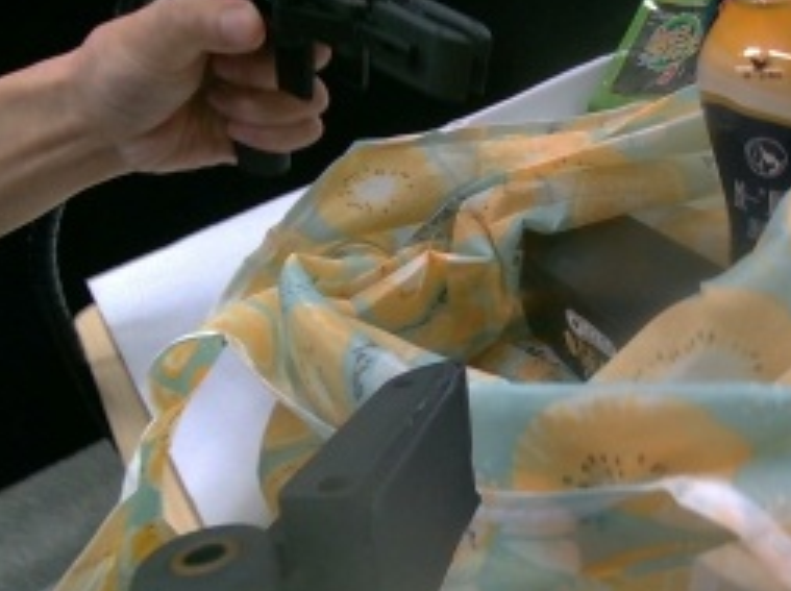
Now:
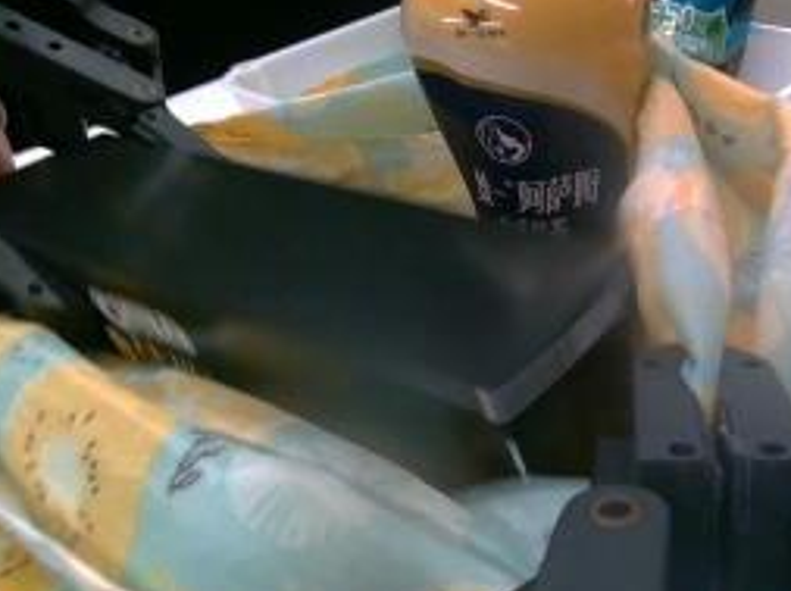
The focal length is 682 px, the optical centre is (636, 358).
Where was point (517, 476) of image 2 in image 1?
out of view
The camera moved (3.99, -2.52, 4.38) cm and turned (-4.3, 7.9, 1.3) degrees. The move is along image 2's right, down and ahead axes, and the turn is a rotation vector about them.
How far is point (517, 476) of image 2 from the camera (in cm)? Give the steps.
In image 1: out of view, so can't triangulate
Estimated depth ≈ 10.8 cm
